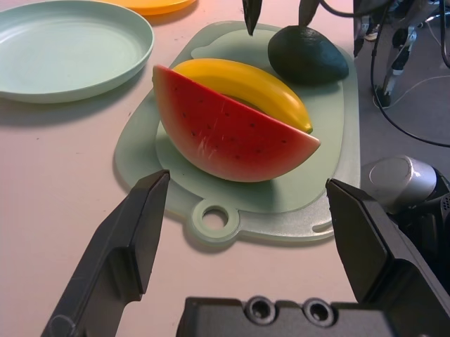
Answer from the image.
> Report the point-to-point distance between the yellow banana seen at 241,81 and the red watermelon wedge seen at 233,142. Answer in a sentence.
The vector from the yellow banana seen at 241,81 to the red watermelon wedge seen at 233,142 has a length of 113 mm.
> width check, the avocado vs 180 mm: is it wider
Nope.
> What's farther from the viewpoint: the red watermelon wedge or the yellow banana? Answer in a sentence.
Out of the red watermelon wedge and the yellow banana, the one further from the camera is the yellow banana.
